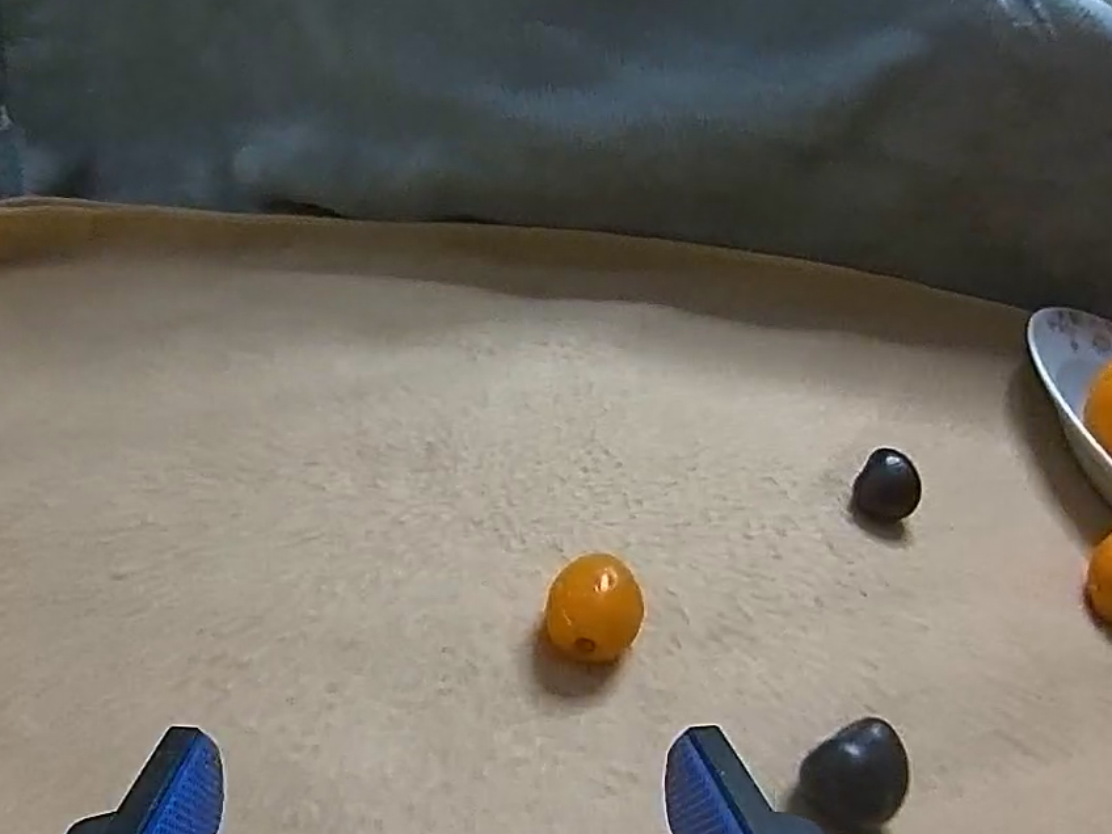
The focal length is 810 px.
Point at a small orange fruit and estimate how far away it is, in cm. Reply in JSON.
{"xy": [594, 601], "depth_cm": 18.8}
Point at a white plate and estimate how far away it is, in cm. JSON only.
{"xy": [1068, 341], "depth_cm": 30.4}
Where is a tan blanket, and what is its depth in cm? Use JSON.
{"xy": [266, 483], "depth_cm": 22.9}
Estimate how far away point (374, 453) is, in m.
0.241
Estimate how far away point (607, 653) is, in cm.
18.9
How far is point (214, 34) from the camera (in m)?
0.265
